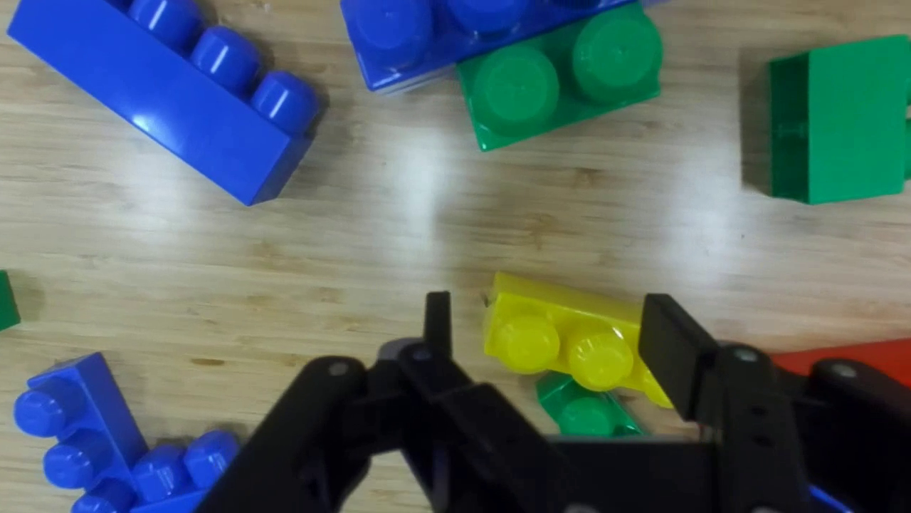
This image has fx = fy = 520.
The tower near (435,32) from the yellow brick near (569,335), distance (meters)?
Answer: I'd say 0.130 m.
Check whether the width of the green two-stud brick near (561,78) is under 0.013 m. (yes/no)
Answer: No
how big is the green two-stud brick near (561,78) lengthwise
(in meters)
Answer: Estimated 0.058 m.
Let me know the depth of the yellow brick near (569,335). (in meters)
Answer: It's roughly 0.222 m from the lens.
